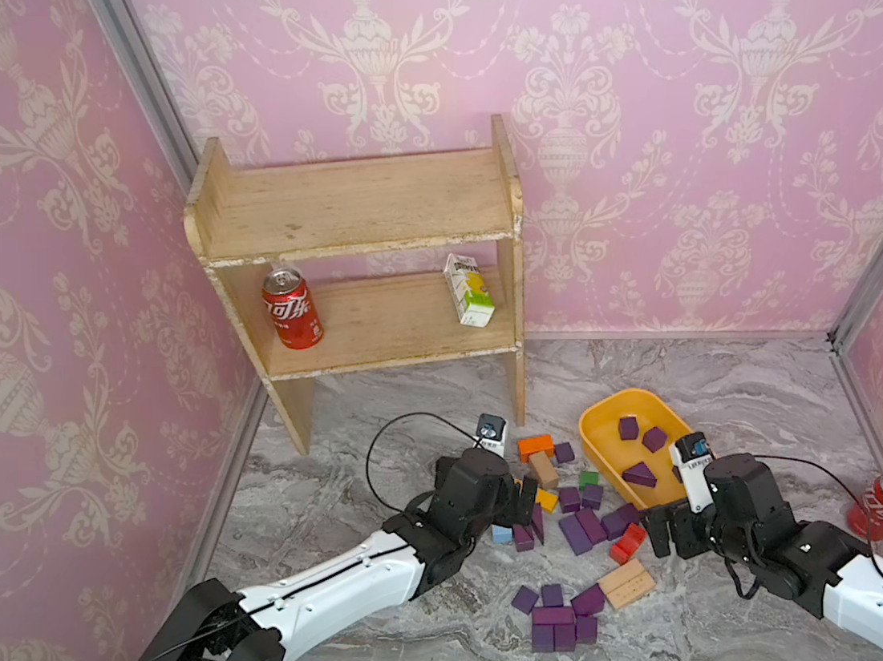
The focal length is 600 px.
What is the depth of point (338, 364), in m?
0.899
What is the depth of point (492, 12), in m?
0.800
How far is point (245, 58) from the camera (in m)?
0.849
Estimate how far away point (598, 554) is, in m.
0.930
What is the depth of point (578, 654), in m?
0.840
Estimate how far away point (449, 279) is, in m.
0.975
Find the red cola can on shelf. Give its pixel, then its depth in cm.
(287, 300), 83.9 cm
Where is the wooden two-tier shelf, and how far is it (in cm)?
(370, 322), 95.9 cm
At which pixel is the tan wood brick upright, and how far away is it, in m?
(546, 473), 1.000 m
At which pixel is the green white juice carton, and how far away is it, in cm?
(468, 288), 92.5 cm
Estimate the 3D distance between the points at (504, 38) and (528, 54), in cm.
3.9
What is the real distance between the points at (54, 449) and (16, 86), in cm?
40.9
